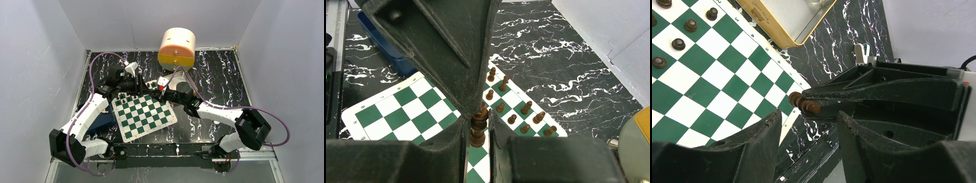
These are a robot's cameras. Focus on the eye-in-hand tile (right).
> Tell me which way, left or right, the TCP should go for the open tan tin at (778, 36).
left
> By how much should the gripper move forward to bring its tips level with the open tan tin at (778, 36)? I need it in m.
0.205
